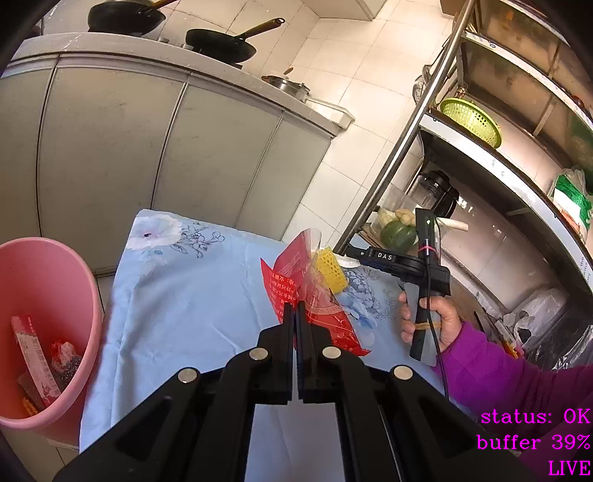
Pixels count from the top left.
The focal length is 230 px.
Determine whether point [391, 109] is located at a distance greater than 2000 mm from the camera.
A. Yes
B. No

B

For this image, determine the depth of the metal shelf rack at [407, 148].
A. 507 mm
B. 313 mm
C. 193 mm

A

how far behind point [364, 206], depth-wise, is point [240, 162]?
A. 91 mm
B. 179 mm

B

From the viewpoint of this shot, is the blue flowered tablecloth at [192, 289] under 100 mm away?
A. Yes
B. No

B

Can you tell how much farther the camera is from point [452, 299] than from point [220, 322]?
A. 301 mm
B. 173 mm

A

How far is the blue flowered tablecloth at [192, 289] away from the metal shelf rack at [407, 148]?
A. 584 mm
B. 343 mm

A

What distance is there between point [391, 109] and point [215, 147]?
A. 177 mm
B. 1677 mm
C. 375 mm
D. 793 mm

D

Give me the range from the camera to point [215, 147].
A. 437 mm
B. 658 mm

B

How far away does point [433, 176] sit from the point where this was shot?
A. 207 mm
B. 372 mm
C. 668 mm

C

